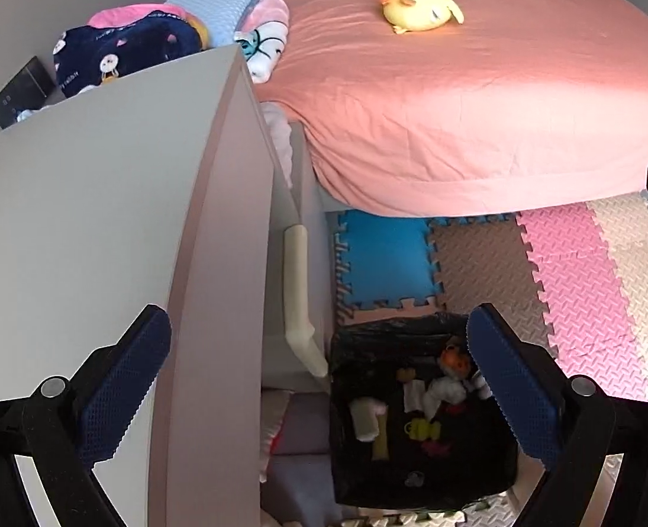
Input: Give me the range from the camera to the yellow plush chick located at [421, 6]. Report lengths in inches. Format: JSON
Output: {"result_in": 29.1}
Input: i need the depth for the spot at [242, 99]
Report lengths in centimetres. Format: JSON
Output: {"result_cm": 33.3}
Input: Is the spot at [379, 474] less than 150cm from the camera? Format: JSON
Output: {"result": true}
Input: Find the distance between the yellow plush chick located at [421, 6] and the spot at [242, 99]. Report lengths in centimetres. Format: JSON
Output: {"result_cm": 71.3}
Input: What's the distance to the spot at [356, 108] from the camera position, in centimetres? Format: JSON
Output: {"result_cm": 71.7}
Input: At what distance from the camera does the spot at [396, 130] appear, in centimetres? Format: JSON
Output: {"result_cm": 74.5}
